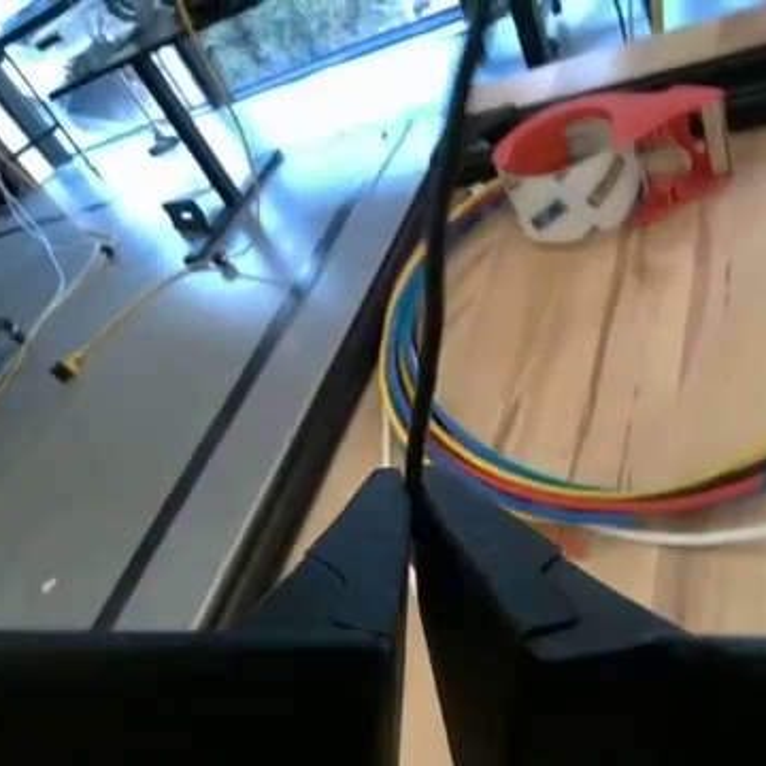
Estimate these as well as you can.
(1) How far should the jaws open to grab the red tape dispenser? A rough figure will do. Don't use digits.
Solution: Eight centimetres.
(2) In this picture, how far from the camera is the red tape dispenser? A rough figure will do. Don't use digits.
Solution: Forty centimetres.
